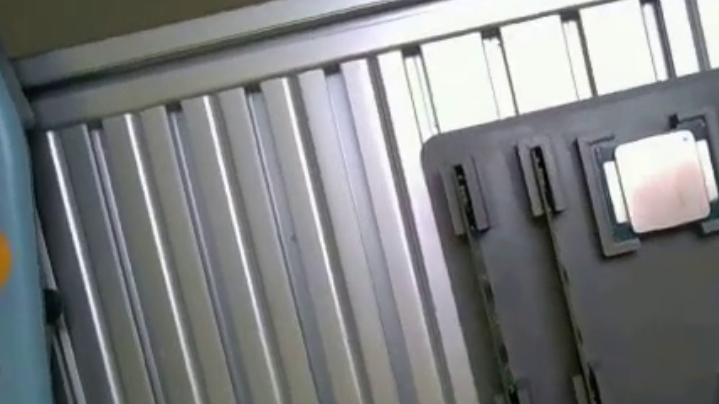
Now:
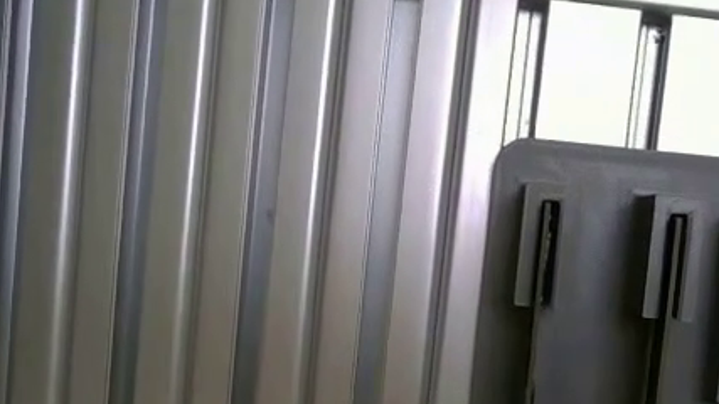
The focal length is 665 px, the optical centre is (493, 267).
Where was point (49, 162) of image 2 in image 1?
[148, 252]
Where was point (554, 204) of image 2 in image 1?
[457, 167]
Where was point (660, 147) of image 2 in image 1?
[520, 110]
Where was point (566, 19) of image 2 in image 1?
[434, 53]
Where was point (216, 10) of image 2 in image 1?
[218, 124]
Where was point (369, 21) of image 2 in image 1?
[314, 97]
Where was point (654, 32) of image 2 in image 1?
[495, 40]
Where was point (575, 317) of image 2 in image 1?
[502, 235]
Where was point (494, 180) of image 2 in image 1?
[424, 169]
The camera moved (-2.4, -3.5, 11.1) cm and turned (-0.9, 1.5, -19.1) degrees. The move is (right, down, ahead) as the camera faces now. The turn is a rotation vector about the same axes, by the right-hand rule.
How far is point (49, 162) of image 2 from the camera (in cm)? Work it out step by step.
In image 1: (148, 252)
Lens distortion: small
With the camera's turn undone = (148, 252) rotated by (0.9, -1.5, 19.1) degrees = (151, 125)
Disparity in x = 151 - 49 = 102 px
Pixels from centre = 151 - 493 = -342 px
Depth = (focal length * move right - pixels from centre * move ahead) / disparity = (665 * (-2.4) - (-342) * 11.1) / 102 = (-1596 - (-3796.2)) / 102 = 2200.2 / 102 = 21.6 cm
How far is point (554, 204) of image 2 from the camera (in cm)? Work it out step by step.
In image 1: (457, 167)
Lens distortion: small
With the camera's turn undone = (457, 167) rotated by (0.9, -1.5, 19.1) degrees = (476, 147)
Disparity in x = 476 - 554 = -78 px
Pixels from centre = 476 - 493 = -17 px
Depth = (focal length * move right - pixels from centre * move ahead) / disparity = (665 * (-2.4) - (-17) * 11.1) / (-78) = (-1596 - (-188.7)) / (-78) = -1407.3 / (-78) = 18.0 cm
